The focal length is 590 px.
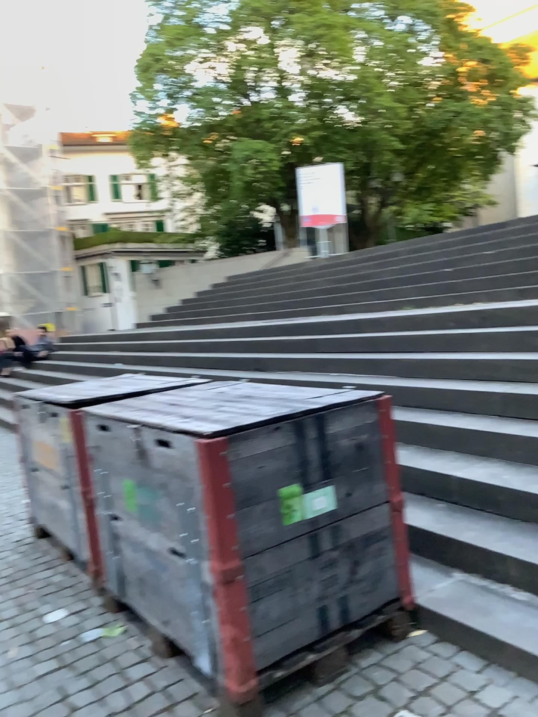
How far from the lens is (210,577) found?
1.95 m

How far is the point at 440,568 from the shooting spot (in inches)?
102

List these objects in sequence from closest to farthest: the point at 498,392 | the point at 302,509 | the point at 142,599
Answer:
the point at 302,509 → the point at 142,599 → the point at 498,392

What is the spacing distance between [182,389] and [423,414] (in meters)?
1.61

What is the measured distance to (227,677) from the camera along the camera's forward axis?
77.9 inches

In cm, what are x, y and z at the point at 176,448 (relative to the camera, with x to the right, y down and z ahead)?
(-32, 34, 207)

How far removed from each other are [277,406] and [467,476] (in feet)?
4.18

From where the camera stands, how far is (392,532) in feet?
7.41

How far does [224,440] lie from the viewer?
1.87 m

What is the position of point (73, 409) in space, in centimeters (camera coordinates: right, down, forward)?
(-99, 30, 302)

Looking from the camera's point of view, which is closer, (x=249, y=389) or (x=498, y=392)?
(x=249, y=389)

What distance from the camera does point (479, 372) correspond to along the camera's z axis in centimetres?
393

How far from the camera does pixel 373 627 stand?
2217 mm

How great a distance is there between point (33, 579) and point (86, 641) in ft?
2.85

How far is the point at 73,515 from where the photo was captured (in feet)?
11.0

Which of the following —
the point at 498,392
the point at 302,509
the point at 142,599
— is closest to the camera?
the point at 302,509

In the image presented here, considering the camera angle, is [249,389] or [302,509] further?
[249,389]

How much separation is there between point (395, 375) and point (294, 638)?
263 cm

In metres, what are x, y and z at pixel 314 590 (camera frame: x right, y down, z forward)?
(0.16, 0.83, 2.04)

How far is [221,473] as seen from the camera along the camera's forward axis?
1.85 meters

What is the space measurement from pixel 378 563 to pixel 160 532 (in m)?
0.84

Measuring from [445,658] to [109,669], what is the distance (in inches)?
50.2
